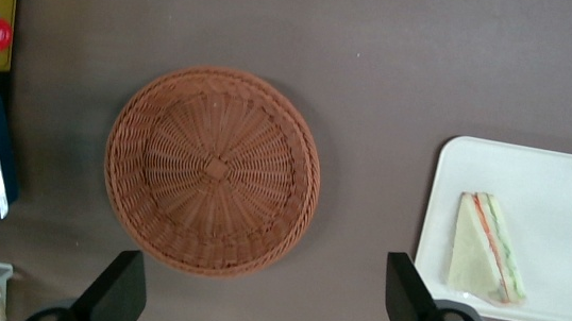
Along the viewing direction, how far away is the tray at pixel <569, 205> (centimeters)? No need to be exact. That's 59cm.
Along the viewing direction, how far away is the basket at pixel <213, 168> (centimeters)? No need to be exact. That's 59cm.
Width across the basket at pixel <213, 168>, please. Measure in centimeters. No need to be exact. About 29cm, judging by the image.
